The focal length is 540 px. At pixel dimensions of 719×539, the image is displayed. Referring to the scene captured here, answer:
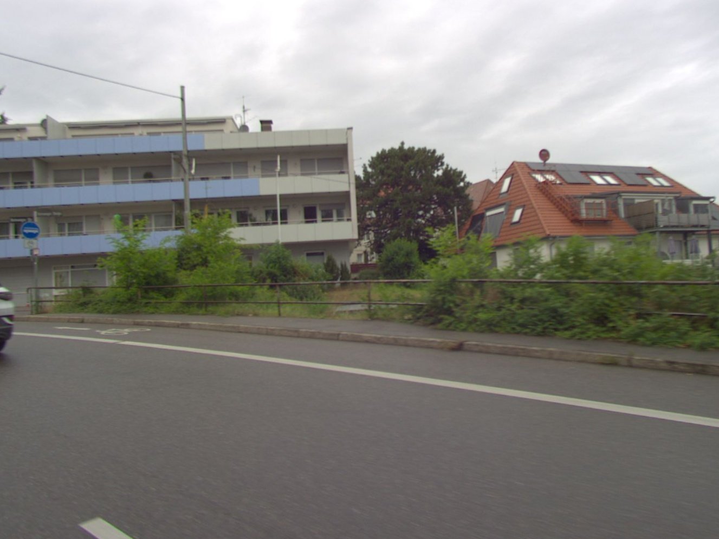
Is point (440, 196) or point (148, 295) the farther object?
point (440, 196)

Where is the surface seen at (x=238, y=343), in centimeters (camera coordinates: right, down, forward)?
(-231, 136, 1034)

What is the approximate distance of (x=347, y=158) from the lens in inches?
1258

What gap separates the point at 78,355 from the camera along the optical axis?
9454 millimetres

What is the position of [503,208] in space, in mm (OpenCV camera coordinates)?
(10534, -4344, 39388)

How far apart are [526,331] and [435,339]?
1.58 metres

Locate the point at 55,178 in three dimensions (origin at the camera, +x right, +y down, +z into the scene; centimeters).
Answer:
(-1825, -531, 3257)

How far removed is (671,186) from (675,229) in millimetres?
10326

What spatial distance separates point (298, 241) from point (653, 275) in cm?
2431

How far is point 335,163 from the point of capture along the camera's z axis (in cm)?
3349

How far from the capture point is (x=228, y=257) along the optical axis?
16.1 m

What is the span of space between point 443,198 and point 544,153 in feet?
28.2

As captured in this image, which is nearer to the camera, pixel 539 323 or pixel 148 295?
pixel 539 323

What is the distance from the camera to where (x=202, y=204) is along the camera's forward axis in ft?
108

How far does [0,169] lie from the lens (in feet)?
106

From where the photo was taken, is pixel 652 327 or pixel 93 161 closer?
pixel 652 327

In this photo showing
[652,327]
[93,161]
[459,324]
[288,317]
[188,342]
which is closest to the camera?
[652,327]

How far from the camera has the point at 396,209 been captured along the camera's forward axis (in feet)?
146

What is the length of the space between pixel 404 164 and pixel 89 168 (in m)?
25.1

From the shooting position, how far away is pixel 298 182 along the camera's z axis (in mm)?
31642

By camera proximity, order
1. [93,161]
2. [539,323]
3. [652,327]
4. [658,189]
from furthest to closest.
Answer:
[658,189]
[93,161]
[539,323]
[652,327]

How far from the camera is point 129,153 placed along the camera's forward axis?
31236 mm

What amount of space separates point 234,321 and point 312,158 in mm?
21942
